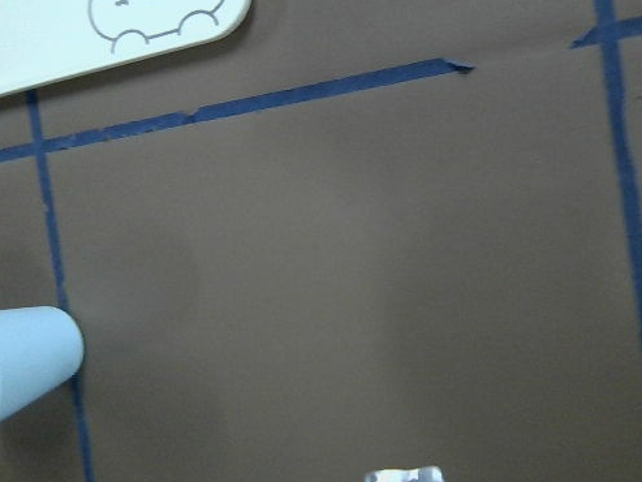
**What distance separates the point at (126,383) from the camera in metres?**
0.447 m

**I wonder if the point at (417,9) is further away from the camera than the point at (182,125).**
no

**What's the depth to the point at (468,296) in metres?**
0.354 m

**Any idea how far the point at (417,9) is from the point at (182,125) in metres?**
0.173 m

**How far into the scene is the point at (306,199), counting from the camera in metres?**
0.384 m

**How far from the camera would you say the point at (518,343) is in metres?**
0.347 m

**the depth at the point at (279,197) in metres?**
0.390 m

